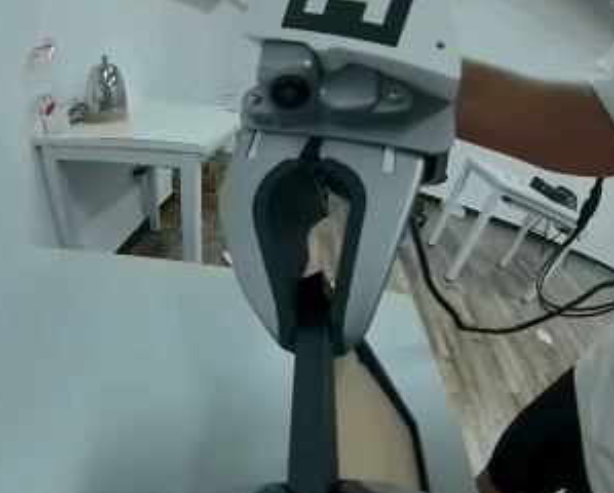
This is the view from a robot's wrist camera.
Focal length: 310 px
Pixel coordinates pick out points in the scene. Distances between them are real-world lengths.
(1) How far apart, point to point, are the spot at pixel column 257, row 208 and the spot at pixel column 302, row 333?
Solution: 0.070 metres.
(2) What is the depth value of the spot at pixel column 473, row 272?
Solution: 2.325 metres.
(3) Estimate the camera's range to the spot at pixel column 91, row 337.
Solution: 0.275 metres.
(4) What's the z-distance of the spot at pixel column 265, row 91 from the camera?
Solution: 0.148 metres.
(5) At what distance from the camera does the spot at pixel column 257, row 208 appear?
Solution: 0.167 metres.
